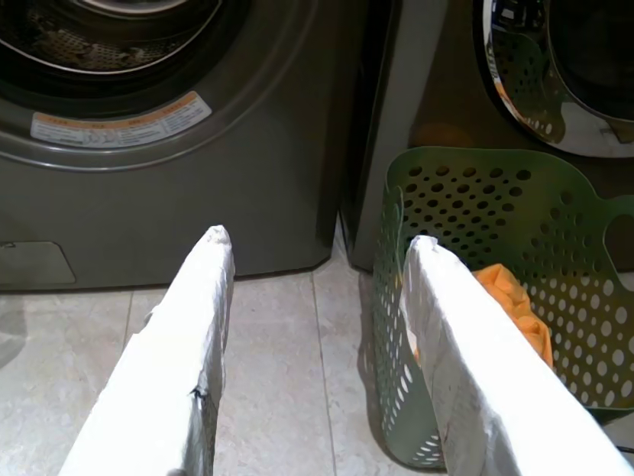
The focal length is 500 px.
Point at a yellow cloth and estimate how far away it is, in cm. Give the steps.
Pixel: (496, 277)
Endpoints: (487, 267), (550, 344)
Size in pixels = √((550 - 487)² + (344 - 267)²) = 99 px
Real size ≈ 13.9 cm
Distance from the camera = focal length × real size / size in pixels = 500 × 13.9 / 99 = 70.2 cm
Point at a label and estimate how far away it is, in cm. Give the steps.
Pixel: (126, 132)
Endpoints: (33, 136), (210, 112)
Size in pixels = √((210 - 33)² + (136 - 112)²) = 179 px
Real size ≈ 23.7 cm
Distance from the camera = focal length × real size / size in pixels = 500 × 23.7 / 179 = 66.2 cm
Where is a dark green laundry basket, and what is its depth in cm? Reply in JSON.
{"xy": [509, 208], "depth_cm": 75.3}
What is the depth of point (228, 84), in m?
0.608
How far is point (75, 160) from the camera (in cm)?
67.2
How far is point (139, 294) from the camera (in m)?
0.899
